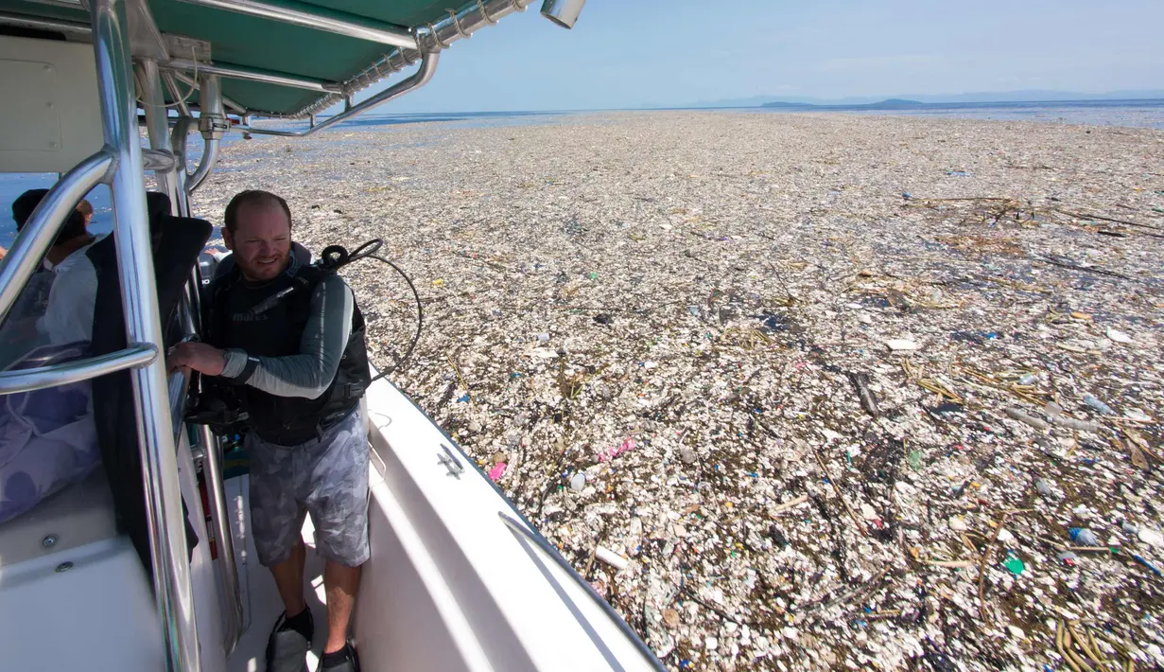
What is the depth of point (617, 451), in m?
2.992
